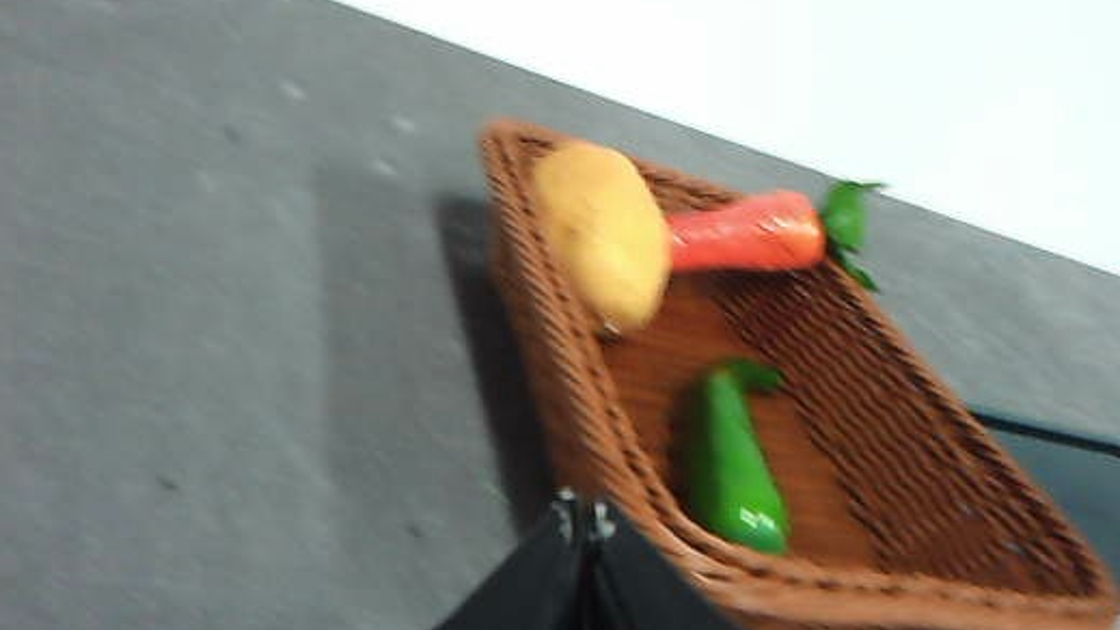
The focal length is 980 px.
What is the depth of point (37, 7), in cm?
48.8
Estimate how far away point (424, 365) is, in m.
0.378
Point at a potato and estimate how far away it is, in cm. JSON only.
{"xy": [607, 234], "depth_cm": 39.4}
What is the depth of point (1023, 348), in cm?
71.6
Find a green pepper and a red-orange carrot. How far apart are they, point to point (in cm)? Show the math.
Green pepper: pixel (732, 462), depth ≈ 33.4 cm
Red-orange carrot: pixel (743, 234), depth ≈ 47.6 cm
Difference in the image plane ≈ 9.6 cm
Depth difference = 47.6 − 33.4 = 14.2 cm
Straight-line distance = √(difference in the image plane² + depth difference²) = √(9.6² + 14.2²) = 17.1 cm
